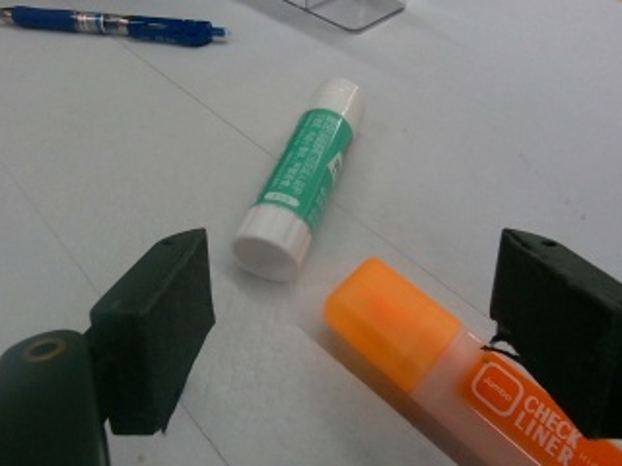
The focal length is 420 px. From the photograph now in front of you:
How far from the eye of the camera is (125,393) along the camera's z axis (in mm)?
66

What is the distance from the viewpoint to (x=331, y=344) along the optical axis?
14.1 cm

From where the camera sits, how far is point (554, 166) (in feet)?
0.65

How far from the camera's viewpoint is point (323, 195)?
0.16 m

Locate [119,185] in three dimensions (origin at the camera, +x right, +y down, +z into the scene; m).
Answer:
(-0.083, -0.021, 0.183)

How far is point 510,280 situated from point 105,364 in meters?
0.08

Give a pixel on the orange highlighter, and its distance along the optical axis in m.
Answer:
(448, 366), 0.118 m

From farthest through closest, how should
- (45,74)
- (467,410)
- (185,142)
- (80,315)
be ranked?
(45,74) → (185,142) → (80,315) → (467,410)

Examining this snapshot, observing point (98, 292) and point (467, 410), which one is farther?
point (98, 292)

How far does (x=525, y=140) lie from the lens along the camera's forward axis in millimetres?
208

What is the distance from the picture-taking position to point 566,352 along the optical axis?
0.252ft

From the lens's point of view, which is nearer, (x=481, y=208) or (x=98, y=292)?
(x=98, y=292)

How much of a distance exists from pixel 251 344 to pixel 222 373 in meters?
0.01

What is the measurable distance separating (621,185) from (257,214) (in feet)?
0.55

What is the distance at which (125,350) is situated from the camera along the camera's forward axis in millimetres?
64

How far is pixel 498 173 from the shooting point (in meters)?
0.19

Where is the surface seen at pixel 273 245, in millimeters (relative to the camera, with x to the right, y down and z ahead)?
(-12, 4, 138)

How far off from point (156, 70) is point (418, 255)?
17.9cm
